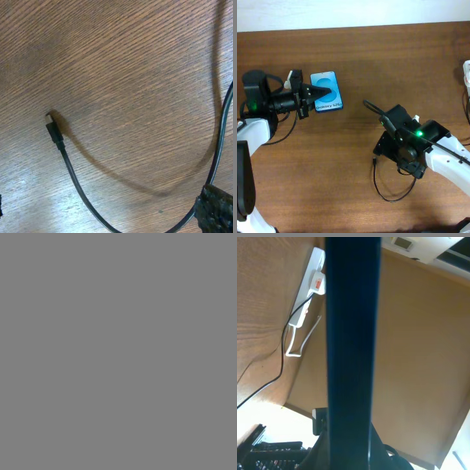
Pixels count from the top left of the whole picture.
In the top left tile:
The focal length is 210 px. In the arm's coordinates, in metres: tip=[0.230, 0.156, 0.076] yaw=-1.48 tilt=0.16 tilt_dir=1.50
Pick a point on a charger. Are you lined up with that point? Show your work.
Charger: at (68, 164)
Going straight down, the gripper lands at: (117, 117)
Gap right in the image ≈ -0.040 m
Gap up in the image ≈ -0.043 m
Image right, in the arm's axes = (cos(yaw), sin(yaw)) = (cos(-1.48), sin(-1.48)) = (0.091, -0.996)
Image up, in the arm's axes = (-sin(yaw), cos(yaw)) = (0.996, 0.091)
Move = gap right · image right + gap up · image up = -0.040 · (0.091, -0.996) + (-0.043) · (0.996, 0.091) = (-0.046, 0.036) m
New position = tip + move = (0.230, 0.156) + (-0.046, 0.036) = (0.184, 0.192) m
Distance to move = √((-0.046)² + 0.036²) = 0.058 m
Lined up (within 0.02 m)? 0.058 ≥ 0.02, so no
